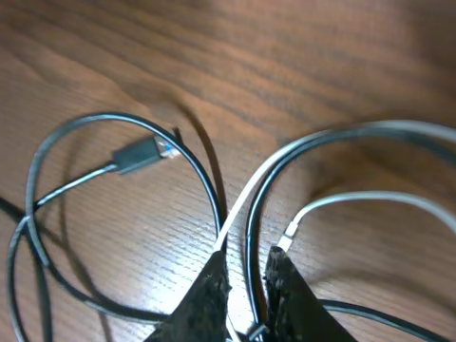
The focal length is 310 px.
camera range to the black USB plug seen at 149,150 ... 7 inches.
